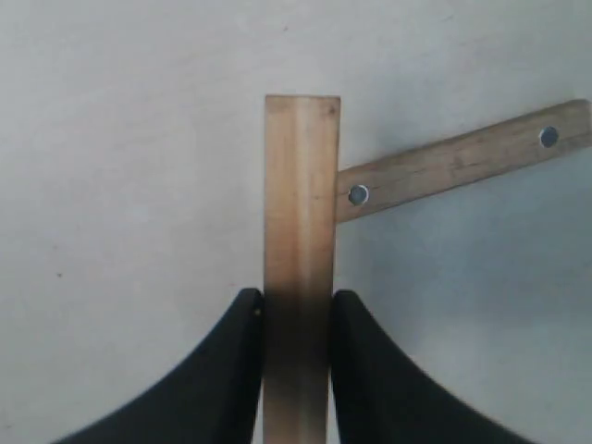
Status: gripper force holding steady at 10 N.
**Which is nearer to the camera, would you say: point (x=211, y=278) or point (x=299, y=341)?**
point (x=299, y=341)

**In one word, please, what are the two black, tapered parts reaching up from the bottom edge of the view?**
Fingers

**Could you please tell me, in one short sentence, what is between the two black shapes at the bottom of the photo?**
A plain, light-brown wooden bar is between the two black shapes.

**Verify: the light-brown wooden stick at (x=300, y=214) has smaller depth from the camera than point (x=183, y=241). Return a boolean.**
true

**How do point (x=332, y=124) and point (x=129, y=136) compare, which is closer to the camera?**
point (x=332, y=124)

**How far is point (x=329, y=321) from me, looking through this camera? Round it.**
10 cm

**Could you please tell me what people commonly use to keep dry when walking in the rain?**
An umbrella or raincoat

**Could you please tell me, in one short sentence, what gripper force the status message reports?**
The reported gripper force is 10 N.

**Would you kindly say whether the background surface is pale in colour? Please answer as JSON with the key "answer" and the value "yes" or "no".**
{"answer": "yes"}

